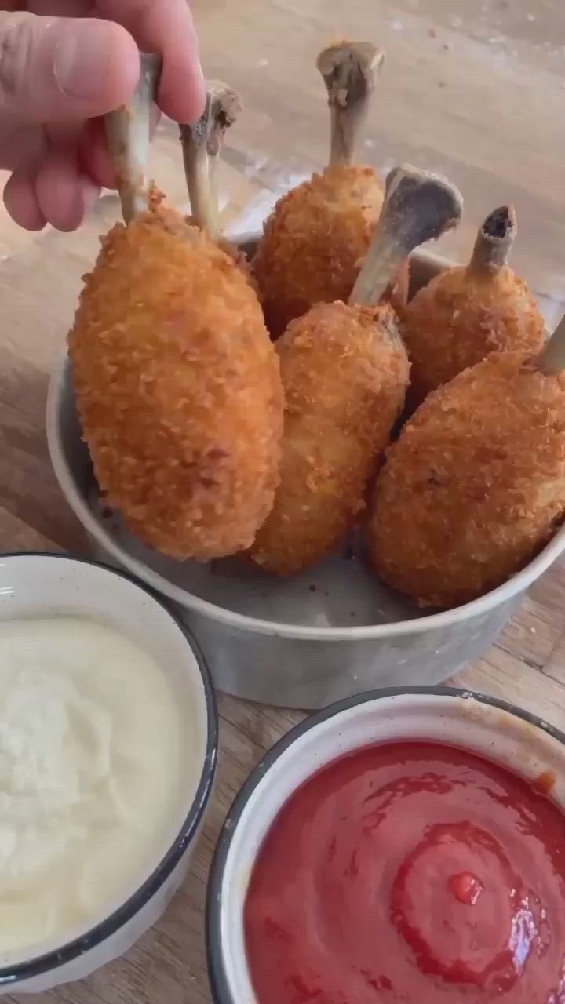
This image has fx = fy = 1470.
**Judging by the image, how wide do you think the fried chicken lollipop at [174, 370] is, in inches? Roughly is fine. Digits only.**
2

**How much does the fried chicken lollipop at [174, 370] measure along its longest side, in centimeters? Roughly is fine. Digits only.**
12

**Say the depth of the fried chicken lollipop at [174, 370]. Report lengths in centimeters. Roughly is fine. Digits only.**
34

